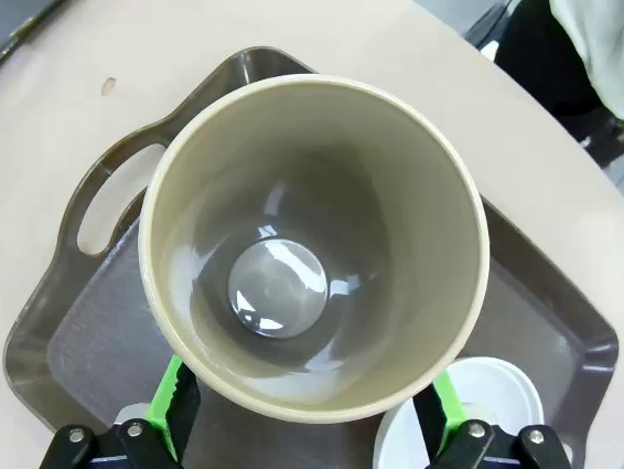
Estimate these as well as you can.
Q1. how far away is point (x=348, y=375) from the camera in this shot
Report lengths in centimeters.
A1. approx. 12.0 cm

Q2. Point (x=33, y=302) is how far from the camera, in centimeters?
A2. approx. 20.1 cm

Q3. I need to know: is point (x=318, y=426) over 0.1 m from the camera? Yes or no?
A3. yes

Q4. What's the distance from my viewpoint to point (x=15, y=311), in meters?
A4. approx. 0.220 m

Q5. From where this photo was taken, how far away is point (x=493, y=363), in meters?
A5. approx. 0.209 m

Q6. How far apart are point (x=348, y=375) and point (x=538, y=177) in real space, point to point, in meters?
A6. approx. 0.280 m

